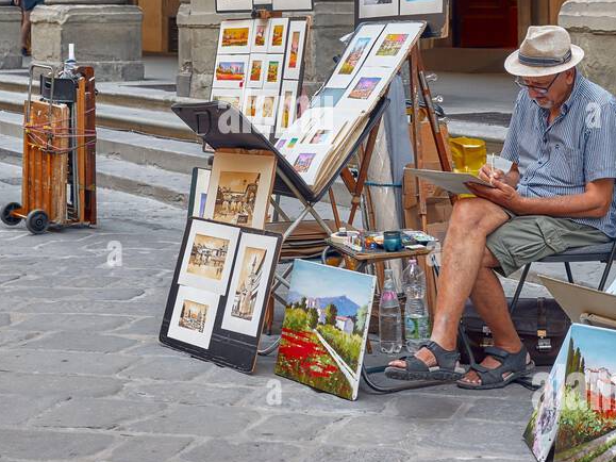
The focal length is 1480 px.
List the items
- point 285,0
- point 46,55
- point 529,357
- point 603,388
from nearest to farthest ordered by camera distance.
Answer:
point 603,388 → point 529,357 → point 285,0 → point 46,55

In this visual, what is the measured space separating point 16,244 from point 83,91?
1.00 metres

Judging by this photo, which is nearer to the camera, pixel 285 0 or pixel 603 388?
pixel 603 388

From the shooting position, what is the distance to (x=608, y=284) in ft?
17.6

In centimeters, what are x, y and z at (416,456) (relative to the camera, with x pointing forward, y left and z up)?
(418, -30, -63)

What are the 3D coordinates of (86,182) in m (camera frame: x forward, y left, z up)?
(8.48, 1.27, 0.28)

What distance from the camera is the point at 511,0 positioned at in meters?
17.1

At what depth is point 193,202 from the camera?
5.83m

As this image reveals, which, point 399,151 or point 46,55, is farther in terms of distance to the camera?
point 46,55

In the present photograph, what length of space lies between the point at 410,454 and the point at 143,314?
217cm

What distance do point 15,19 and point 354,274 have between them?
12547mm

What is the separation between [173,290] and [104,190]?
16.0ft

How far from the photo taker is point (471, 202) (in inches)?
196

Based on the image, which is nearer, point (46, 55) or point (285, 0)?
point (285, 0)

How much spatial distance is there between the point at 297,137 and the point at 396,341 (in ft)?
2.80

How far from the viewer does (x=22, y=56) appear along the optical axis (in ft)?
59.1

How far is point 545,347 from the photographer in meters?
5.22

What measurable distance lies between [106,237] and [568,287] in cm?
451

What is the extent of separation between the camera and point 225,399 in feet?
15.8

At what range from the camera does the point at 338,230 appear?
18.2ft

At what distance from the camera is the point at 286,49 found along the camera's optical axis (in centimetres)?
627

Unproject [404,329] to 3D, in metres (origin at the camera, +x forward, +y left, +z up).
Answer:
(5.48, -0.36, -0.36)

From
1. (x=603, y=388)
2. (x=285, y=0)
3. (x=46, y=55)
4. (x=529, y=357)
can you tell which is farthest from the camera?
(x=46, y=55)
